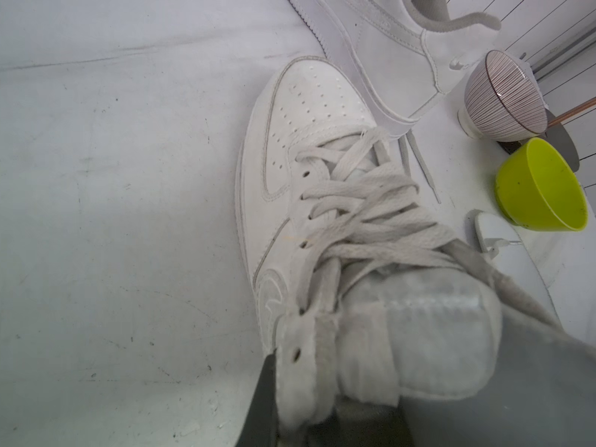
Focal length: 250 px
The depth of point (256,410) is 6 centimeters.
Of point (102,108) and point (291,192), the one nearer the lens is point (291,192).
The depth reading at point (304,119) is 13 centimeters.
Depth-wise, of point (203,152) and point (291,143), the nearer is point (291,143).
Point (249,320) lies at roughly 16 centimeters from the camera.
